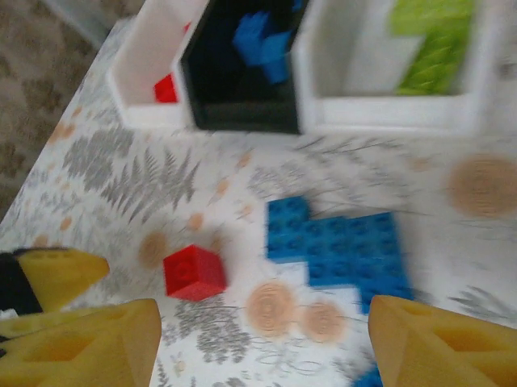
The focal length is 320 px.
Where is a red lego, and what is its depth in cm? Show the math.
Location: (195, 270)
Edge pixels: (165, 276), (223, 270)
Apparent size = √((223 - 165)² + (276 - 270)²) = 58 px
Actual size ≈ 4.8 cm
Distance from the camera = focal length × actual size / apparent size = 320 × 4.8 / 58 = 26.5 cm
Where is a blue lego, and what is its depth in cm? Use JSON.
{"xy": [273, 62], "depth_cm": 30.4}
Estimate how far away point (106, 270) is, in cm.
27.1
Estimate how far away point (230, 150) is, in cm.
32.9
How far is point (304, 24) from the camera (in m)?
0.23
